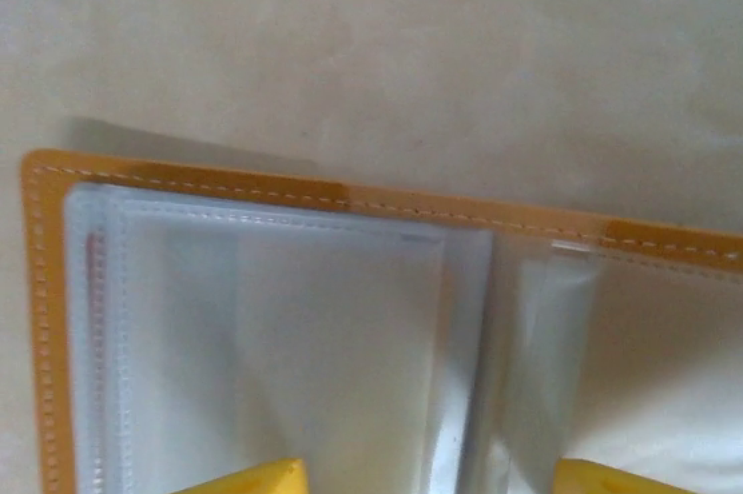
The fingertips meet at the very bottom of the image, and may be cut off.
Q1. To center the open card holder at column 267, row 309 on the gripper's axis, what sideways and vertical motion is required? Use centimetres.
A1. left: 2.9 cm, then up: 2.8 cm

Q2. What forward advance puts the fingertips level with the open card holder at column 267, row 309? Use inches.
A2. 0.6 in

